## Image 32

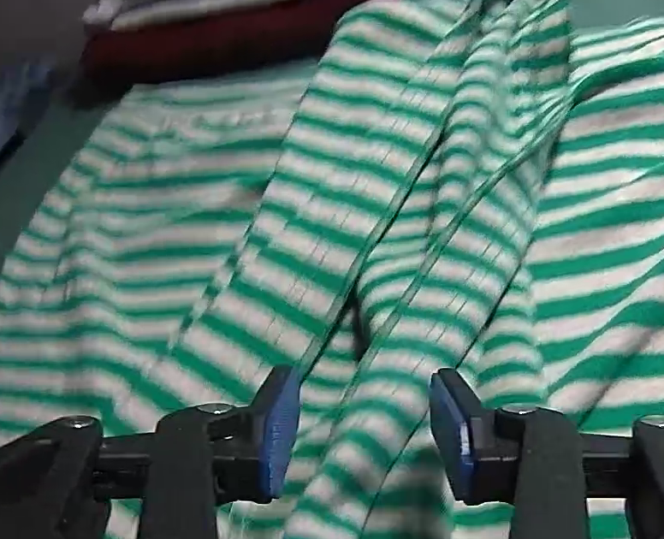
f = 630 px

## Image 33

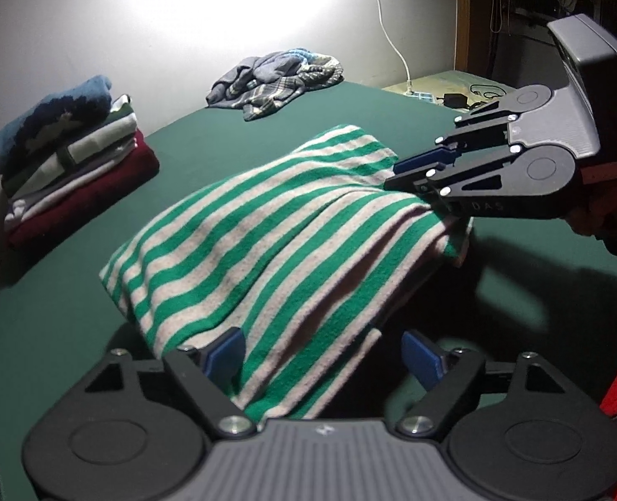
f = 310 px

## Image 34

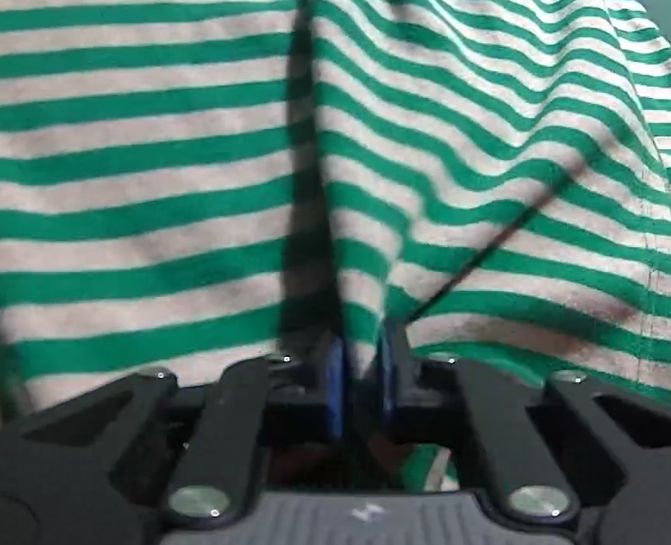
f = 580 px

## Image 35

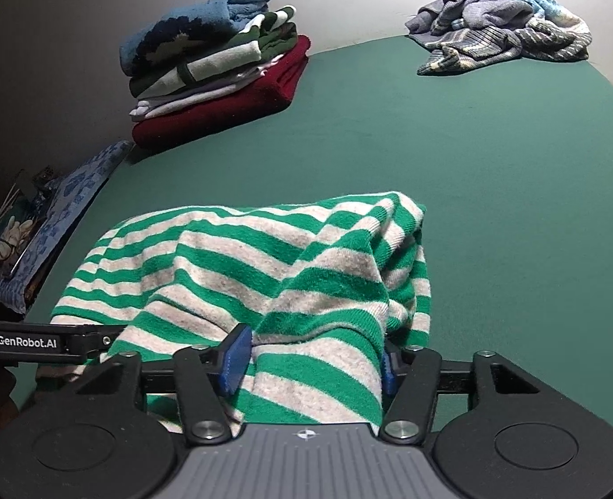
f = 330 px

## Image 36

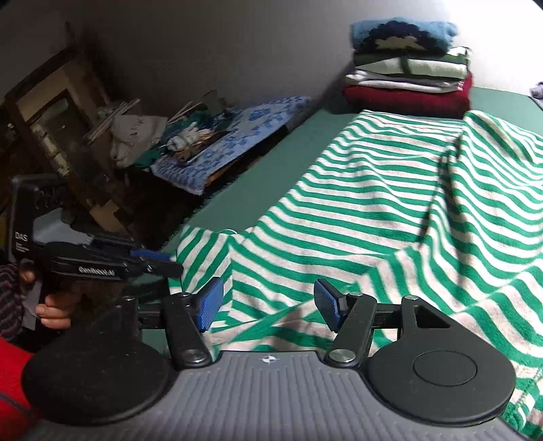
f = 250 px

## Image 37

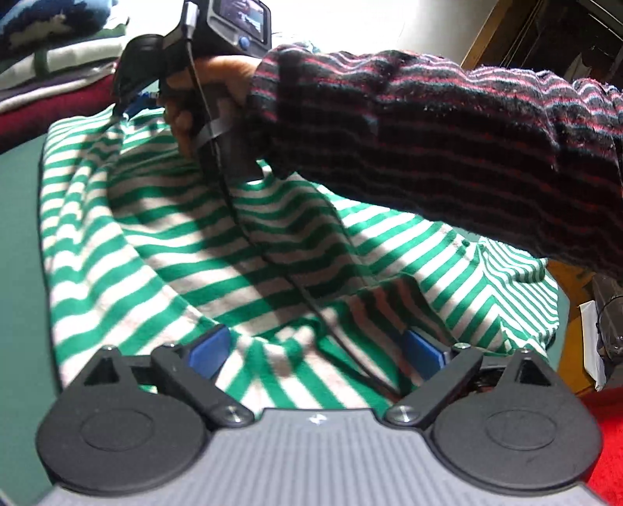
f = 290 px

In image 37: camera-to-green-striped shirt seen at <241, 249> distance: 181 mm
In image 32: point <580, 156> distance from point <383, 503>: 175 mm
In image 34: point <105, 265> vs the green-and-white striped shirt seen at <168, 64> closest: Point <105, 265>
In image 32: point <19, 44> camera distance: 774 mm
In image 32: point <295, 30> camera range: 419 mm
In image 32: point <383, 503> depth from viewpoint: 190 mm
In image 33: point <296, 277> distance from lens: 160 mm
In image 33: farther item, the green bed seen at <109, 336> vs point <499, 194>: The green bed seen at <109, 336>
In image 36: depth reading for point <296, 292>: 222 mm
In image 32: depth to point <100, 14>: 456 mm
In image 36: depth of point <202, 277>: 258 mm
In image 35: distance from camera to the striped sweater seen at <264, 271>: 146 mm
